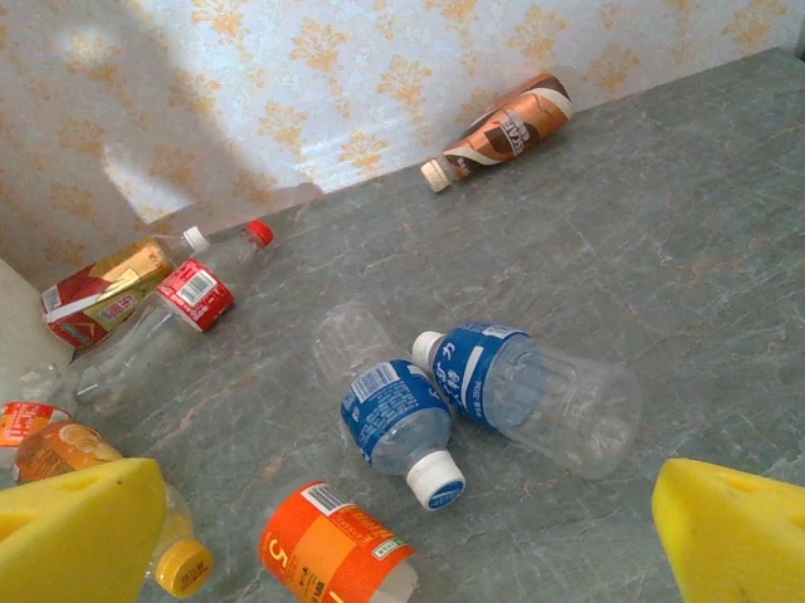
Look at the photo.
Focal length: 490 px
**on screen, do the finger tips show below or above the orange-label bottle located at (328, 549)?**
Above

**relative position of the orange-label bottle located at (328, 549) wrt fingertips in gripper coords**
Left 4.3 centimeters; down 16.4 centimeters; forward 10.8 centimeters

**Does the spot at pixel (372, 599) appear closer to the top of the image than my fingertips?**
No

